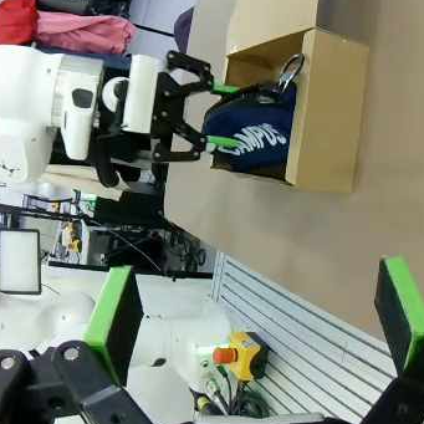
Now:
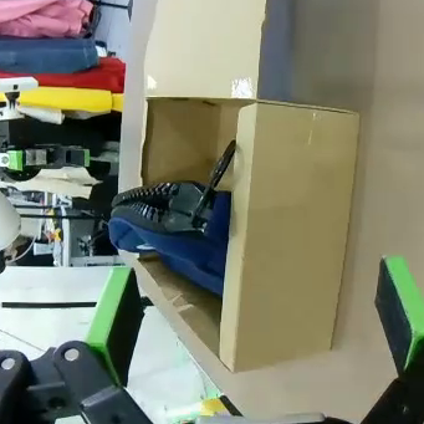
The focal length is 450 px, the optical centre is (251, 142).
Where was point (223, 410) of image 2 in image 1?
[249, 341]
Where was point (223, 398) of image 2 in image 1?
[249, 333]
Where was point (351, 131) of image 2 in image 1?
[364, 57]
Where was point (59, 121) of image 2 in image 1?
hidden
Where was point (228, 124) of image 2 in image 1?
hidden
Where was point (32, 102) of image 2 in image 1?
hidden
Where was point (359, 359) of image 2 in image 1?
[372, 192]
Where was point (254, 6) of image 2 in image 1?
out of view
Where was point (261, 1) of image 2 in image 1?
out of view
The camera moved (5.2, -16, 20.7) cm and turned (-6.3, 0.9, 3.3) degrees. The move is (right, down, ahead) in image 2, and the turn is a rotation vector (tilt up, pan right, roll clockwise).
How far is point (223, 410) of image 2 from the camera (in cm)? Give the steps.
Match in image 1: (249, 341)
Lens distortion: too large to triangulate
Depth by eye ≈ 68.9 cm
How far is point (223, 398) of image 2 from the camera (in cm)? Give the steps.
Match in image 1: (249, 333)
Lens distortion: too large to triangulate
Depth by eye ≈ 72.6 cm
